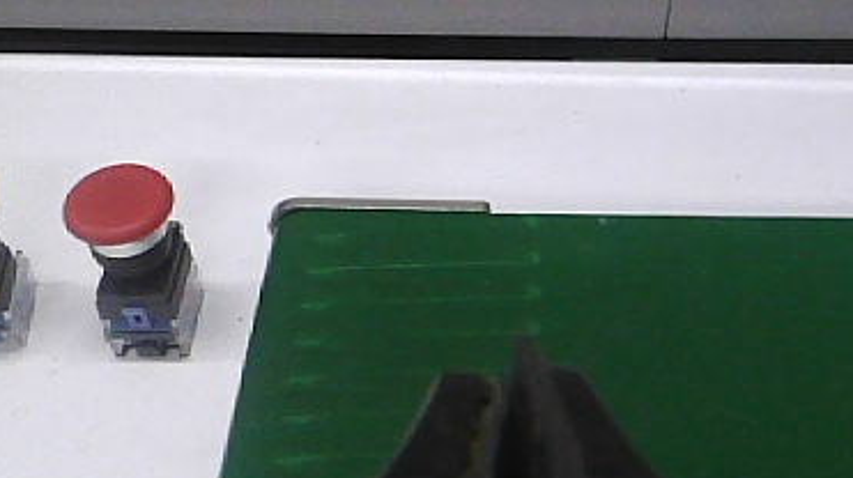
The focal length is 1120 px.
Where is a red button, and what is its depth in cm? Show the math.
Location: (118, 203)
Endpoints: (65, 204), (171, 204)
Size in pixels = 171 - 65 = 106 px
True size ≈ 3.7 cm
Distance = focal length × true size / size in pixels = 1120 × 3.7 / 106 = 39.1 cm
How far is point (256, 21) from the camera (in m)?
0.57
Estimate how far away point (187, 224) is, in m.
0.50
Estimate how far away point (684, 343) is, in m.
0.37
